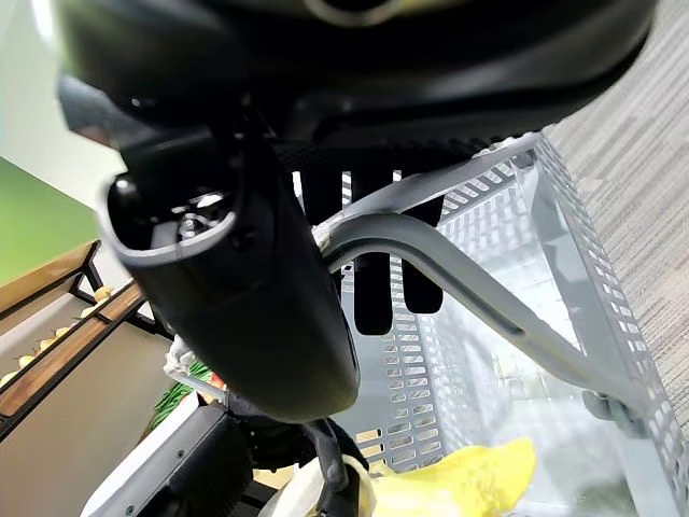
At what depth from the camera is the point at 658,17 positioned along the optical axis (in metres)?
1.183

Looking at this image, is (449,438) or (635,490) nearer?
(635,490)

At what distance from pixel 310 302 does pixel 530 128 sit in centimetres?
5.3

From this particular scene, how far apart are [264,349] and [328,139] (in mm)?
44

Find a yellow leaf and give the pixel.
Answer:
(452, 484)

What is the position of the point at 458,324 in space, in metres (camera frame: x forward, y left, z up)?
(0.416, -0.146, -0.071)

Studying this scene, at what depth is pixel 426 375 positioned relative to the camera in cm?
40.1

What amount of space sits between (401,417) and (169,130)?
375mm

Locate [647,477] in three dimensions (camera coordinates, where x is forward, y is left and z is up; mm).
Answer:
(151, -144, -99)

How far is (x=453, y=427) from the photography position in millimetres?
368

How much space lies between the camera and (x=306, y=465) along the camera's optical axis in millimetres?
210

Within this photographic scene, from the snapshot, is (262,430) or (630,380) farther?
(262,430)

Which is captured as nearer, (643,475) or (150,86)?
(150,86)

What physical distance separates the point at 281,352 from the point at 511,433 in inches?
13.51

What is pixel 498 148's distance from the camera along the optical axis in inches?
3.95

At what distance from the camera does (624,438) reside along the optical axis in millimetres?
156

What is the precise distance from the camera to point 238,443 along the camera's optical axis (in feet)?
0.660

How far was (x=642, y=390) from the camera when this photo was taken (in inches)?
5.66
